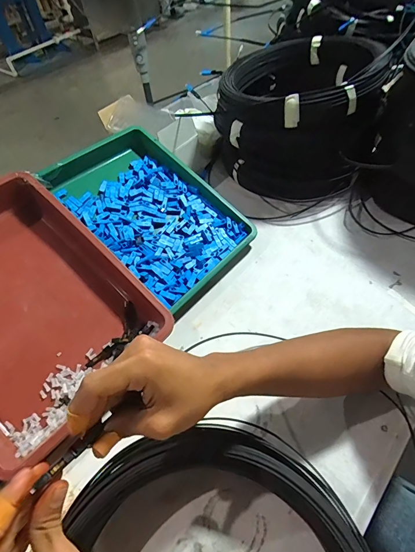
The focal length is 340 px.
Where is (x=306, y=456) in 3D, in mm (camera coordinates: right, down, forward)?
(115, 209, 392)

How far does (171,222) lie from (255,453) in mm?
391

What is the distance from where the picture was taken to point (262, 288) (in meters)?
0.549

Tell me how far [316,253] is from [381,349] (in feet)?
0.817

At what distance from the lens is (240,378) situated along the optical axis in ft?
1.004

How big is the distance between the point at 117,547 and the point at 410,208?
629mm

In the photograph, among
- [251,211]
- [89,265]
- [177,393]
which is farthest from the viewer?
[251,211]

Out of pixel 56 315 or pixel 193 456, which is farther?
pixel 56 315

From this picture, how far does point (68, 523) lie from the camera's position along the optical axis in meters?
0.327

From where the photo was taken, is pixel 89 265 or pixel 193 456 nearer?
pixel 193 456

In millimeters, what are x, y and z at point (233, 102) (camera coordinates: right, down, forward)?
(47, -311, 605)

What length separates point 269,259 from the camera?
589 mm

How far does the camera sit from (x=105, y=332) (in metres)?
0.493

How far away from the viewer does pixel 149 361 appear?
260mm

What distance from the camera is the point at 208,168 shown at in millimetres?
762

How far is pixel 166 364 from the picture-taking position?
268 mm

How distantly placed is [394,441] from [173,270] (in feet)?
1.214

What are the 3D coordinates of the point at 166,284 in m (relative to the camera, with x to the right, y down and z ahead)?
(-0.064, 0.013, 0.527)

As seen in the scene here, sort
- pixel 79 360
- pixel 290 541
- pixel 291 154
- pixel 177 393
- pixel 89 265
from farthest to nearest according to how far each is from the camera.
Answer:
pixel 291 154 > pixel 89 265 > pixel 79 360 > pixel 290 541 > pixel 177 393

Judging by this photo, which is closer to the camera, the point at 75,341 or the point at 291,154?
the point at 75,341

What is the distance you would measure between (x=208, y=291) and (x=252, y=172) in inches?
10.40

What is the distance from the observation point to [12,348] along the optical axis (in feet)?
1.526

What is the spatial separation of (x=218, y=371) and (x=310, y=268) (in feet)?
1.058
